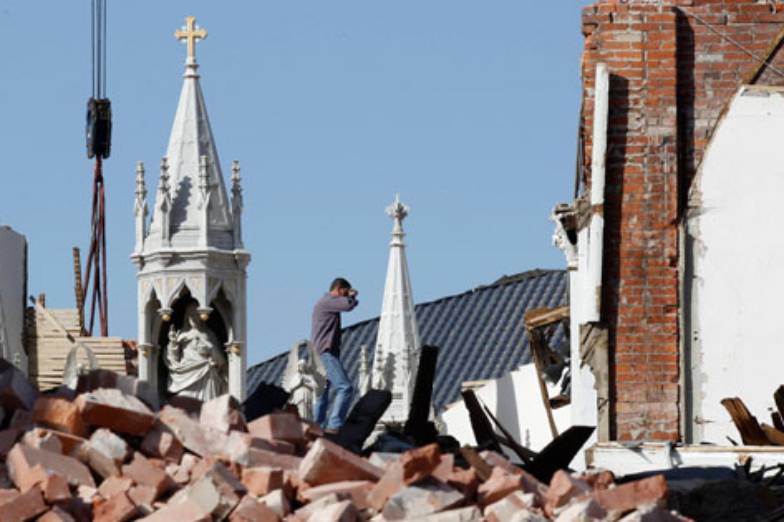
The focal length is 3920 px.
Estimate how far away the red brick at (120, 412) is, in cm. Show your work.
Opposite edges: (74, 401), (156, 418)
Real size ≈ 39.8 cm
Apparent size = sqrt((156 - 74)^2 + (418 - 401)^2) = 84 px
Distance = focal length * real size / apparent size = 3920 * 39.8 / 84 = 1857.3 cm
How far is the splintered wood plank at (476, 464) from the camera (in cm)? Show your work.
Opposite edges: (461, 446), (489, 478)
Real size ≈ 19.9 cm
Apparent size = sqrt((489 - 461)^2 + (478 - 446)^2) = 43 px
Distance = focal length * real size / apparent size = 3920 * 19.9 / 43 = 1814.1 cm
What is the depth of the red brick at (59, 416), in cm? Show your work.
Opposite edges: (32, 411), (87, 428)
Real size ≈ 27.2 cm
Apparent size = sqrt((87 - 32)^2 + (428 - 411)^2) = 58 px
Distance = focal length * real size / apparent size = 3920 * 27.2 / 58 = 1838.3 cm
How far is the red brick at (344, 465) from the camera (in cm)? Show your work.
Opposite edges: (311, 444), (379, 479)
Real size ≈ 34.1 cm
Apparent size = sqrt((379 - 311)^2 + (479 - 444)^2) = 76 px
Distance = focal length * real size / apparent size = 3920 * 34.1 / 76 = 1758.8 cm
